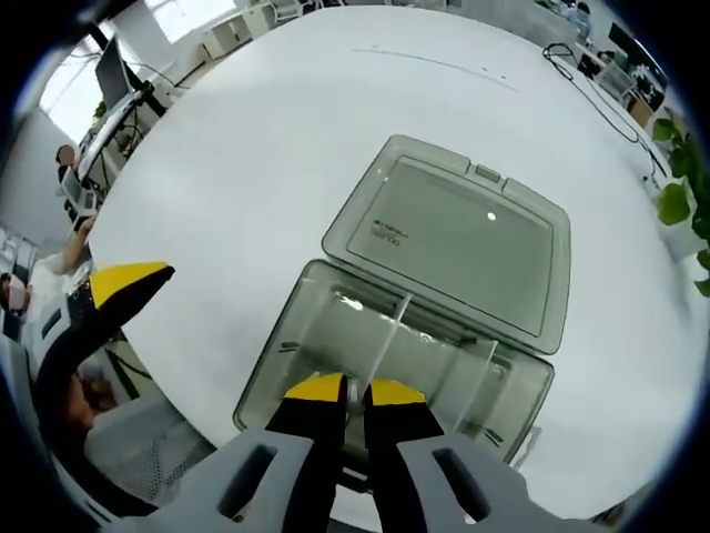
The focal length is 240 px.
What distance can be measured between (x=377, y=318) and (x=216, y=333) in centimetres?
13.7

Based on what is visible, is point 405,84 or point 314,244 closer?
point 314,244

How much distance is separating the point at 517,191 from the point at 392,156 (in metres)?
0.102

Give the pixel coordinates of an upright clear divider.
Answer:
(385, 330)

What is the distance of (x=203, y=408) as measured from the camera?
0.154 metres

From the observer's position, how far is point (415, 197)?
15.3 cm

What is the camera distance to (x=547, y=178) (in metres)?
0.171

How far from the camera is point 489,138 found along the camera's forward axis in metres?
0.191

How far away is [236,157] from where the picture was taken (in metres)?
0.226

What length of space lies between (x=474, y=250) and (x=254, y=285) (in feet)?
0.544

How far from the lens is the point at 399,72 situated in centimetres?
24.0

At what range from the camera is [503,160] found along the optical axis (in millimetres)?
182

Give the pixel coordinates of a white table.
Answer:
[256,144]

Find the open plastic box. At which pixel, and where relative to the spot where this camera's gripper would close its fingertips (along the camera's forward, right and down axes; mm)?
(280, 339), offset (-2, -47, -23)

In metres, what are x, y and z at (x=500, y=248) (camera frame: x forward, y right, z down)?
(0.136, 0.097, -0.015)

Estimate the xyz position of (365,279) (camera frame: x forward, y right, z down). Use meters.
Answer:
(0.129, 0.005, 0.004)

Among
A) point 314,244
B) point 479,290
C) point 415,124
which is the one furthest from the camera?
point 415,124

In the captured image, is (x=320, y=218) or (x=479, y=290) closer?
(x=479, y=290)

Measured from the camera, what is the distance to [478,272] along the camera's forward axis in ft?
0.433

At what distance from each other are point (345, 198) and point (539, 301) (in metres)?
0.168
